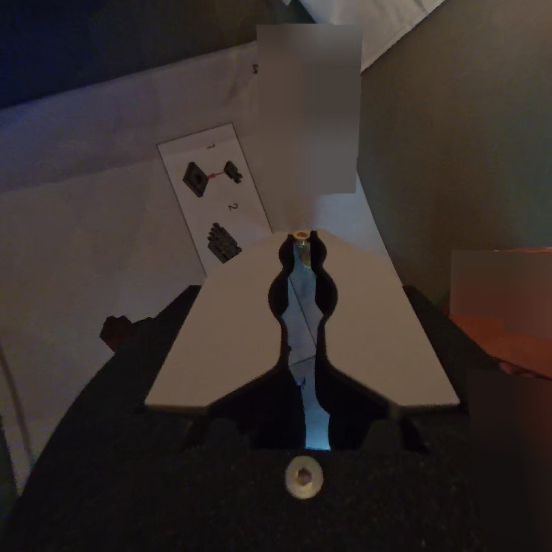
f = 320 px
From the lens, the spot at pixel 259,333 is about 8.1 centimetres away.
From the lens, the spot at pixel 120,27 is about 14.0 centimetres away.
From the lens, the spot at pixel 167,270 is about 14.4 centimetres away.
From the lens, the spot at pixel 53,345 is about 14.4 centimetres away.
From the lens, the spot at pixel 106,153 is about 14.2 centimetres away.
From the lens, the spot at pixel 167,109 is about 14.2 centimetres away.
